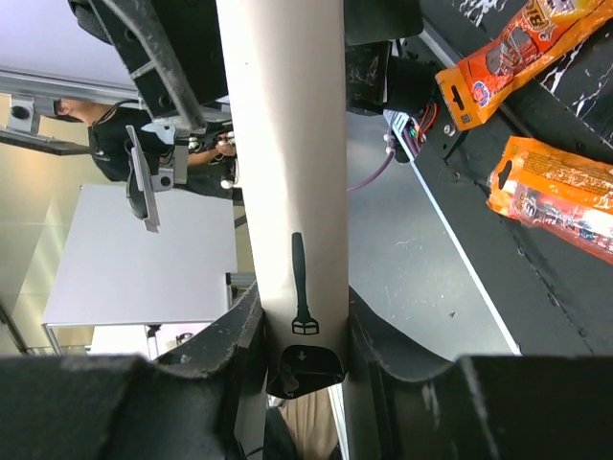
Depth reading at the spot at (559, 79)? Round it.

~0.3 m.

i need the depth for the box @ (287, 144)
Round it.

~0.1 m.

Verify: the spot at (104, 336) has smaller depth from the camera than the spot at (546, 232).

No.

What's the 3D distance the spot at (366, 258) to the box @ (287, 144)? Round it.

~0.5 m.

